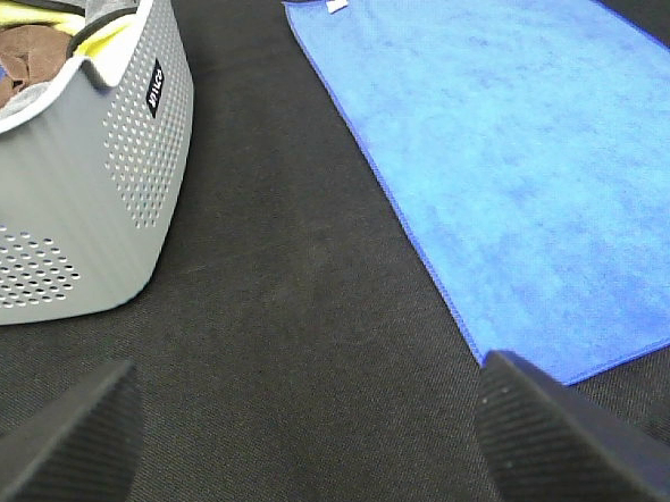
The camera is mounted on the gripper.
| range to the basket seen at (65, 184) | 34.6 centimetres |
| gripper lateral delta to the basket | 14.3 centimetres to the left |
